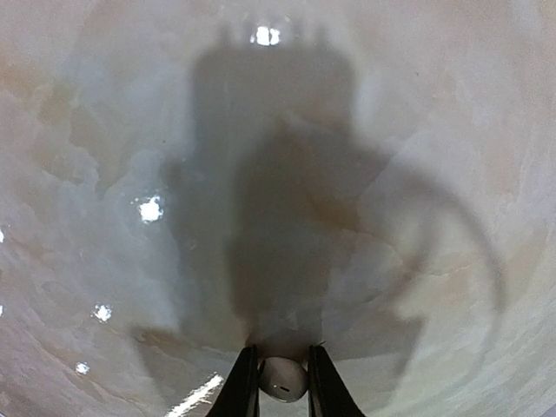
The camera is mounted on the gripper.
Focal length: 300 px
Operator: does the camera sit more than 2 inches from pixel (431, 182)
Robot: Yep.
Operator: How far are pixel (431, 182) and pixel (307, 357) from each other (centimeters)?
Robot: Approx. 7.2 centimeters.
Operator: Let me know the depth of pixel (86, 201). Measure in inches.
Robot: Approx. 2.7 inches.
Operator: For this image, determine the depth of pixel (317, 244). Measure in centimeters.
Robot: Approx. 7.7 centimeters.
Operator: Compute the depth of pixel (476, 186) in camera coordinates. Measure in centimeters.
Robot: Approx. 7.2 centimeters.
